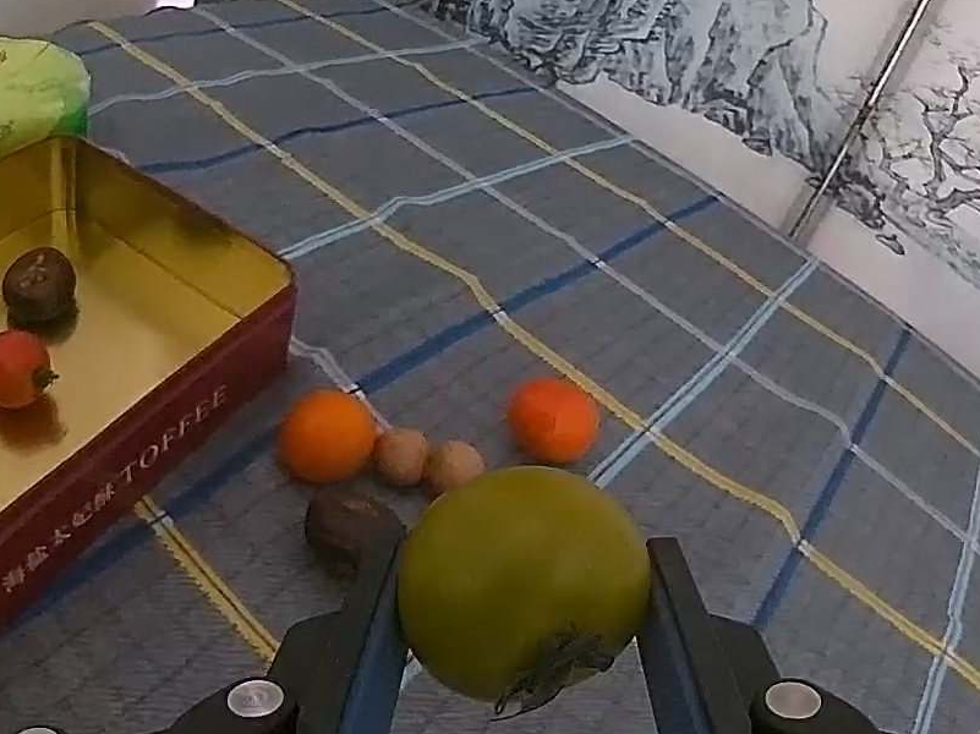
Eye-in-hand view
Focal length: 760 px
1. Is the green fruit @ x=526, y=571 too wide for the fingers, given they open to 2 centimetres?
yes
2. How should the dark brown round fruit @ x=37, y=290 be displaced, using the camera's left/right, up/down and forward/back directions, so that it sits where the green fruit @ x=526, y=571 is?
right: 21.9 centimetres / down: 6.0 centimetres / back: 19.2 centimetres
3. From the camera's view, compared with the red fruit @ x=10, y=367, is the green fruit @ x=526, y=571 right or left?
right
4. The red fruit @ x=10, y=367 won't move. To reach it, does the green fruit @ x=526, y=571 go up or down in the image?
up
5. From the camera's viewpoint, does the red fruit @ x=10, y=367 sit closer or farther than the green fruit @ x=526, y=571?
farther
